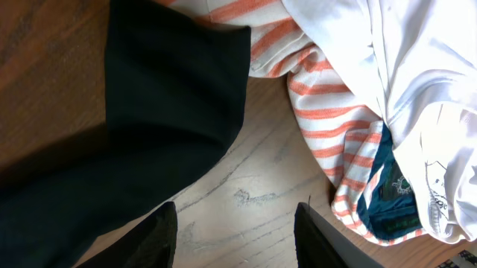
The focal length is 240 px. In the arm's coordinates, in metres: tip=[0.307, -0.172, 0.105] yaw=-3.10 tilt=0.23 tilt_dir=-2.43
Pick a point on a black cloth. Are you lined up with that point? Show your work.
Black cloth: at (176, 63)
Going straight down, the gripper lands at: (213, 138)
Error right in the picture ≈ -0.025 m
Error up in the picture ≈ 0.059 m
Picture right, in the arm's axes = (cos(yaw), sin(yaw)) = (cos(-3.10), sin(-3.10)) = (-0.999, -0.042)
Picture up, in the arm's axes = (-sin(yaw), cos(yaw)) = (0.042, -0.999)
Move = error right · picture right + error up · picture up = -0.025 · (-0.999, -0.042) + 0.059 · (0.042, -0.999) = (0.027, -0.058) m
New position = tip + move = (0.307, -0.172) + (0.027, -0.058) = (0.334, -0.230) m
Distance to move = √(0.027² + (-0.058)²) = 0.064 m
Lined up (within 0.02 m)? 0.064 ≥ 0.02, so no
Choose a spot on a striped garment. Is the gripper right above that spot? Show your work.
Striped garment: at (340, 125)
Going straight down, the gripper lands at: (213, 138)
Error right in the picture ≈ 0.110 m
Error up in the picture ≈ 0.006 m
Picture right, in the arm's axes = (cos(yaw), sin(yaw)) = (cos(-3.10), sin(-3.10)) = (-0.999, -0.042)
Picture up, in the arm's axes = (-sin(yaw), cos(yaw)) = (0.042, -0.999)
Move = error right · picture right + error up · picture up = 0.110 · (-0.999, -0.042) + 0.006 · (0.042, -0.999) = (-0.110, -0.011) m
New position = tip + move = (0.307, -0.172) + (-0.110, -0.011) = (0.197, -0.183) m
Distance to move = √((-0.110)² + (-0.011)²) = 0.111 m
Lined up (within 0.02 m)? 0.111 ≥ 0.02, so no
